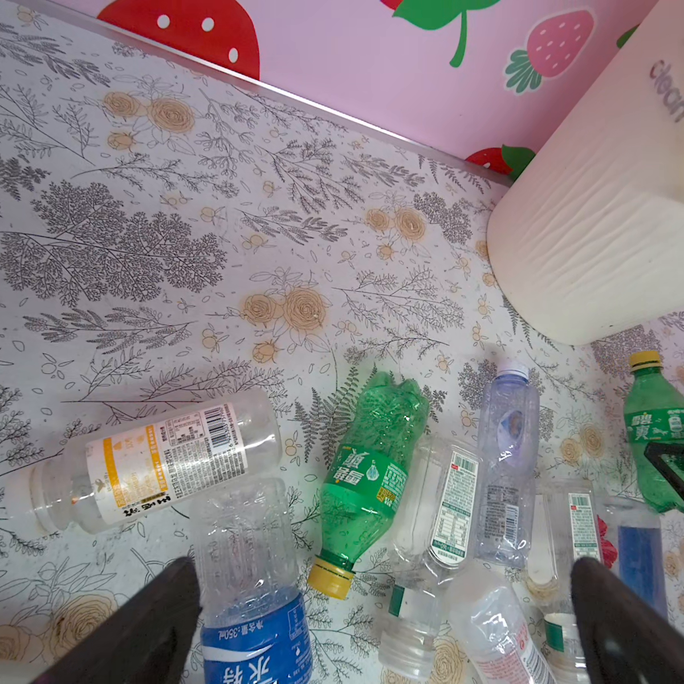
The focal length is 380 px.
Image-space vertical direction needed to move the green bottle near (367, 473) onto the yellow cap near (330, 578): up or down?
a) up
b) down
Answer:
b
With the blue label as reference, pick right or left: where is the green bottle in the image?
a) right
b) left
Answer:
a
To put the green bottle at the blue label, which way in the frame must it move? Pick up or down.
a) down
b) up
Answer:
a
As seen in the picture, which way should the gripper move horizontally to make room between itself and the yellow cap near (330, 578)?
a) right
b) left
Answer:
a
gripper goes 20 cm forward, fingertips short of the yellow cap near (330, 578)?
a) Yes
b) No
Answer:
b
